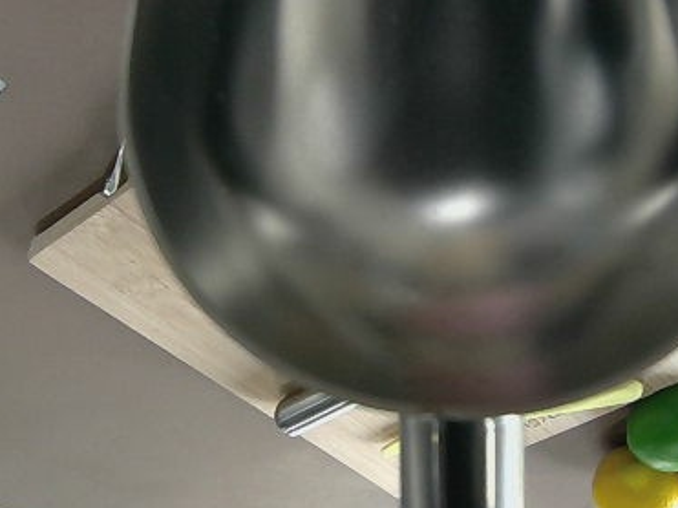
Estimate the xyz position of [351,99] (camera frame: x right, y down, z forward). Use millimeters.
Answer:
(2, -19, 104)

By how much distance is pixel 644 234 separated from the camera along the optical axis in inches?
4.37

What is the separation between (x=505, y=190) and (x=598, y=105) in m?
0.02

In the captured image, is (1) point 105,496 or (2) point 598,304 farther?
(1) point 105,496

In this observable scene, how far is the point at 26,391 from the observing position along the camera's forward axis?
55.2 cm

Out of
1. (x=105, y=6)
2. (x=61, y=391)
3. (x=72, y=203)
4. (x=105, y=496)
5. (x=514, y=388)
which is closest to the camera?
(x=514, y=388)

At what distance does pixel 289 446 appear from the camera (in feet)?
1.98

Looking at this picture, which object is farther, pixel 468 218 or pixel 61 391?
pixel 61 391

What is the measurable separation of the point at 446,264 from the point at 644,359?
0.05 meters

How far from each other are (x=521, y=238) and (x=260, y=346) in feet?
0.12

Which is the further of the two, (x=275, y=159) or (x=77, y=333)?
(x=77, y=333)

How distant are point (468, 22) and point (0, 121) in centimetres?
34.4

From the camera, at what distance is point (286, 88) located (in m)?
0.11

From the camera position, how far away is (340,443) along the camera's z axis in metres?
0.57

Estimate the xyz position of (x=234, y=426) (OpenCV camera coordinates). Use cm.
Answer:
(-7.1, 11.7, 58.6)

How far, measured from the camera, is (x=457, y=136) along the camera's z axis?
0.10m

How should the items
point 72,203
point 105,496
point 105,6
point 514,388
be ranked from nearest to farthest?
point 514,388, point 105,6, point 72,203, point 105,496

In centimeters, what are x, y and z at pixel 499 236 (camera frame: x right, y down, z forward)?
(2.0, -0.2, 10.3)

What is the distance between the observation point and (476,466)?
0.10m

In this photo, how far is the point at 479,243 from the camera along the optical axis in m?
0.10

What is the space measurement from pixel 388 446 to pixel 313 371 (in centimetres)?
47.8

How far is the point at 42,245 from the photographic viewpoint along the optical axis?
0.44 m
